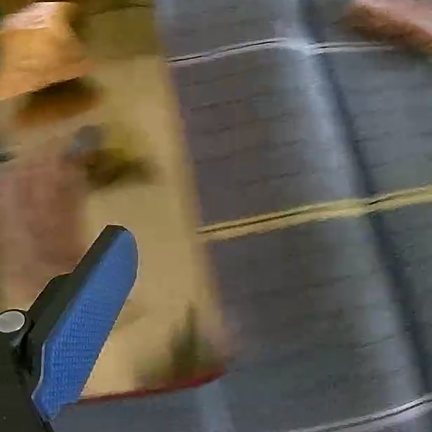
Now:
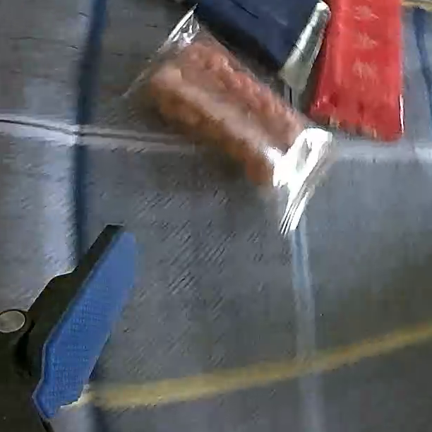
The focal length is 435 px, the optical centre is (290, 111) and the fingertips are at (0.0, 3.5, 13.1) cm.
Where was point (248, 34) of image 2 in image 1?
out of view
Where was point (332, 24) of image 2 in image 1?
out of view
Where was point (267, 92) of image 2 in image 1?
[421, 5]
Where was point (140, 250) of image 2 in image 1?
[377, 104]
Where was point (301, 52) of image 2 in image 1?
out of view
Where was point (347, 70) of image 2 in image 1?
out of view
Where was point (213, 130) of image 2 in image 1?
[402, 29]
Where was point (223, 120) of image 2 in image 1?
[407, 21]
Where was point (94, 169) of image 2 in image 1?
[333, 62]
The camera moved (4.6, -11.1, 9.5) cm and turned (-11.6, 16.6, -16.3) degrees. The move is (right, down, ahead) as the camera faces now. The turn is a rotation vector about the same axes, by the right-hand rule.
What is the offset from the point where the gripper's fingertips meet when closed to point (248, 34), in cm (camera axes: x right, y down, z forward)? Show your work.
In image 1: out of view, so can't triangulate
Depth by eye ≈ 20.7 cm
Right of the camera = (x - centre x) × depth / focal length = (248 - 290) × 20.7 / 435 = -2.0 cm
Down from the camera = (y - centre y) × depth / focal length = (34 - 111) × 20.7 / 435 = -3.7 cm
Offset = (right, down, depth) - fingertips = (-2.0, -3.7, 20.7) - (0.0, 3.5, 13.1) = (-2.0, -7.2, 7.6) cm
Would the fingertips close on that exact spot? no
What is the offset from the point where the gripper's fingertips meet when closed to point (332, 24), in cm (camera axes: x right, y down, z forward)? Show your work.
In image 1: out of view, so can't triangulate
Depth by eye ≈ 24.0 cm
Right of the camera = (x - centre x) × depth / focal length = (332 - 290) × 24.0 / 435 = 2.3 cm
Down from the camera = (y - centre y) × depth / focal length = (24 - 111) × 24.0 / 435 = -4.8 cm
Offset = (right, down, depth) - fingertips = (2.3, -4.8, 24.0) - (0.0, 3.5, 13.1) = (2.3, -8.3, 10.9) cm
Would the fingertips close on that exact spot? no
